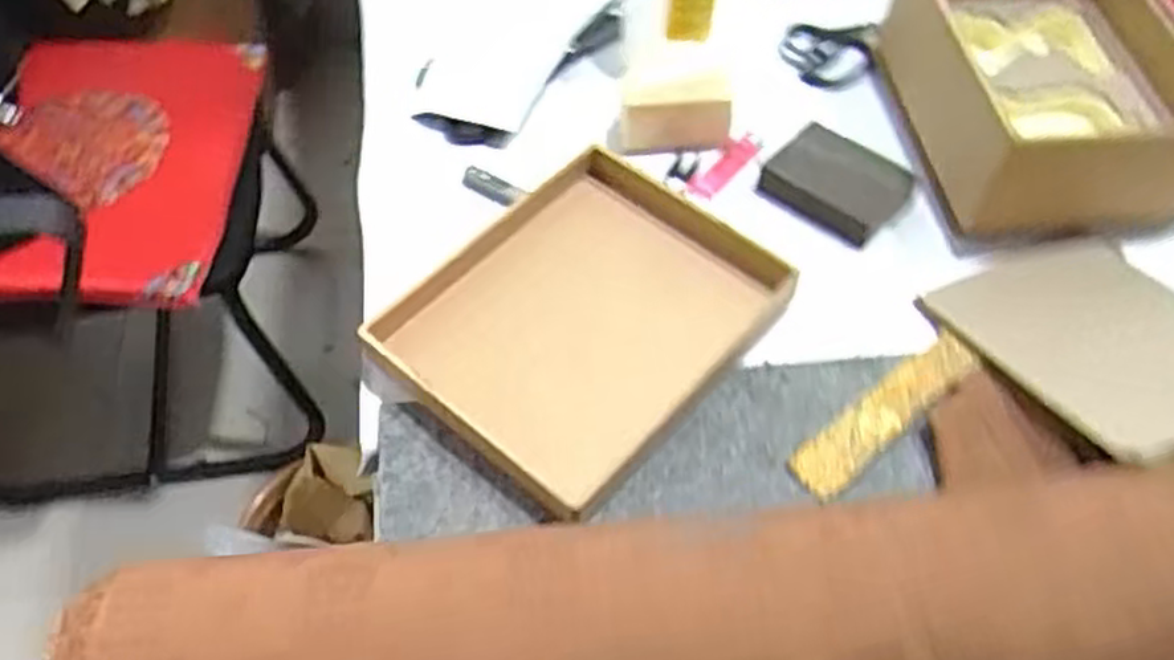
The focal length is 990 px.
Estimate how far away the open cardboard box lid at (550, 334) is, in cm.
64.3
